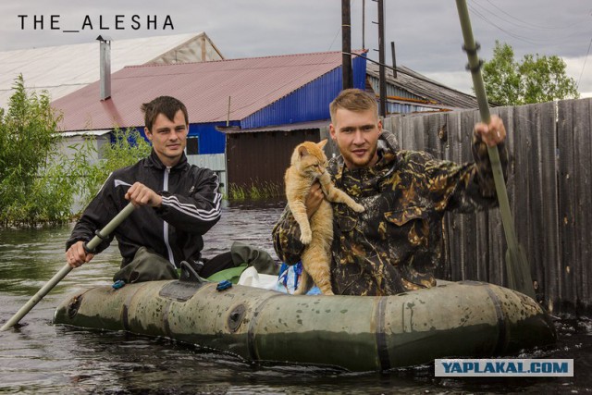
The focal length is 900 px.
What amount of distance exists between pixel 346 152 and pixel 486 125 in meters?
1.05

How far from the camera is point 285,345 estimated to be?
20.2 feet

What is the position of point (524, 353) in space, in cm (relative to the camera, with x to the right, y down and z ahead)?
(154, 105, 606)

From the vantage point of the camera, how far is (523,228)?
7.91 metres

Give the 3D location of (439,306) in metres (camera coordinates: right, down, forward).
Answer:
(0.92, 0.70, 5.77)

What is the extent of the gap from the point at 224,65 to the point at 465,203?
33.2m

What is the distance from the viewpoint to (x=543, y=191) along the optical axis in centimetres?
775

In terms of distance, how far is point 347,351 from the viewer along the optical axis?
5.87m

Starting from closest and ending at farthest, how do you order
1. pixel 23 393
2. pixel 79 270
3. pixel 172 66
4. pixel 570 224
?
1. pixel 23 393
2. pixel 570 224
3. pixel 79 270
4. pixel 172 66

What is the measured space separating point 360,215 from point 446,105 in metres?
30.5

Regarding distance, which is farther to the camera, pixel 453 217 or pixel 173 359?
pixel 453 217

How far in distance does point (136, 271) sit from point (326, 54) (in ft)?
95.0

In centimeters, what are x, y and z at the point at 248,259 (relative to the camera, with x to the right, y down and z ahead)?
(-42, 55, 794)

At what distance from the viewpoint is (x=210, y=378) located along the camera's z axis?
6.06 meters

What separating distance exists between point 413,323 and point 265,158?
2655cm

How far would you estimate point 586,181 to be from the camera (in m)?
7.47

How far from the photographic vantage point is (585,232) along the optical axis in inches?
296

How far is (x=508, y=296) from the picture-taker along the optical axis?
5988 millimetres

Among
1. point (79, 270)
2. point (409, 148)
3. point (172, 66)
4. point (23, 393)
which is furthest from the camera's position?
point (172, 66)

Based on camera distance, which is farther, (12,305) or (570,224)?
(12,305)

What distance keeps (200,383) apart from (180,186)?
88.8 inches

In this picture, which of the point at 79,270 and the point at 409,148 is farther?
the point at 79,270

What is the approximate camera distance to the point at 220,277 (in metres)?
7.79
